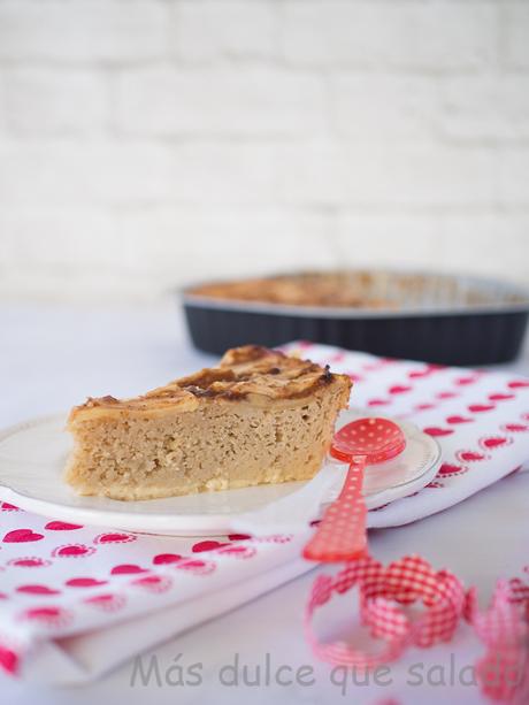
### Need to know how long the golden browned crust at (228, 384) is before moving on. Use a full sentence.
The actual length of the golden browned crust at (228, 384) is close to 11.4 centimeters.

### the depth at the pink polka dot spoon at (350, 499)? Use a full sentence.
Looking through the camera, the pink polka dot spoon at (350, 499) is about 47.1 centimeters away.

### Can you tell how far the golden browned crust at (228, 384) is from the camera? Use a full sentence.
The camera's distance to the golden browned crust at (228, 384) comes out to 53.9 centimeters.

